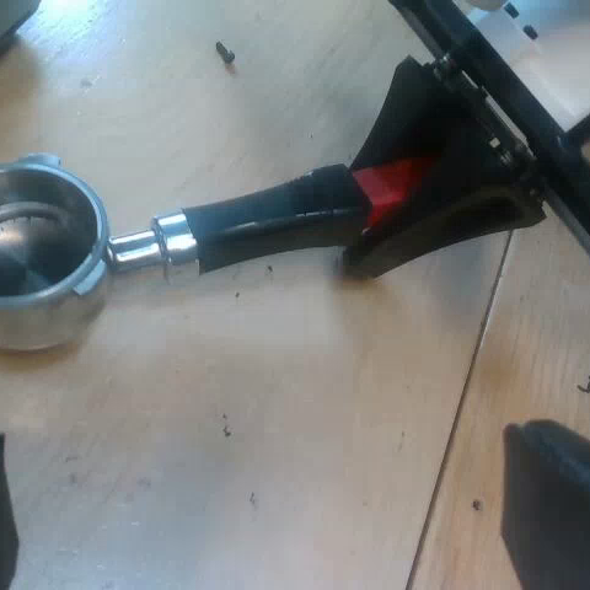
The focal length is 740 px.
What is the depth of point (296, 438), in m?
0.28
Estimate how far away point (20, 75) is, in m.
0.34
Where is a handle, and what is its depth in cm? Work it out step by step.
Position in the image: (318, 209)
Opposite edges: (197, 246), (367, 197)
Apparent size = sqrt((367 - 197)^2 + (246 - 197)^2) = 177 px
Real size: about 6.9 cm
Distance = focal length * real size / apparent size = 740 * 6.9 / 177 = 28.8 cm
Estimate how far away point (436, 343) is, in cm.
32.5
